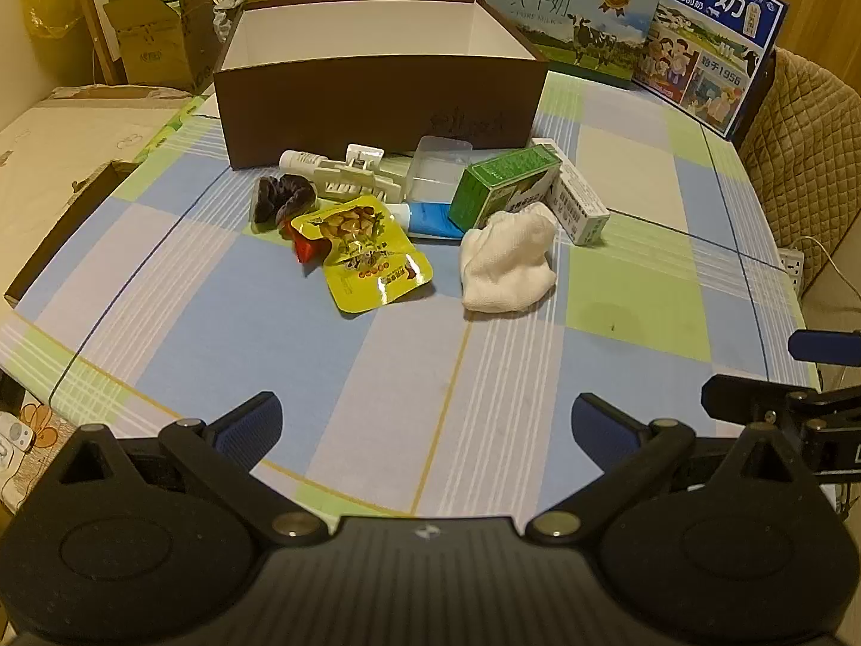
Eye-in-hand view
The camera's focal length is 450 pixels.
The longer of the brown box at column 321, row 74 and the white cloth at column 503, row 266 in real life is the brown box.
In image terms, the vertical direction the yellow snack pouch must move to reach the brown box at column 321, row 74 is up.
In image terms, the vertical direction the white cloth at column 503, row 266 must move to reach the brown box at column 321, row 74 is up.
Compared with the brown box at column 321, row 74, the green carton at column 514, row 180 sits to the right in the photo.
